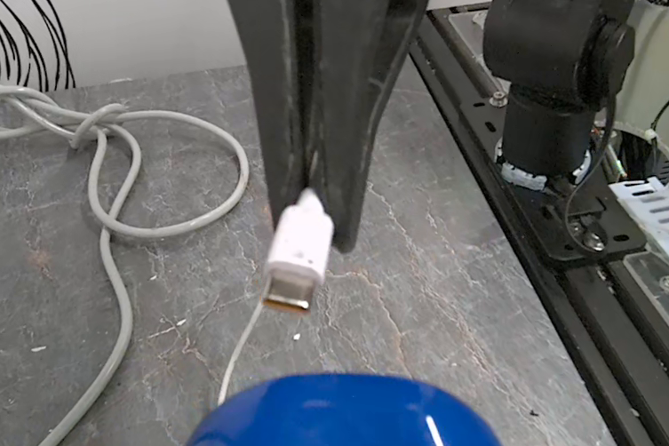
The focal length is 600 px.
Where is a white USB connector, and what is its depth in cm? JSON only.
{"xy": [299, 245], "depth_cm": 11.0}
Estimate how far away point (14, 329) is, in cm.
39.2
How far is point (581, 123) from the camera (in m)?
0.41
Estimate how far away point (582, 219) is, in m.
0.42
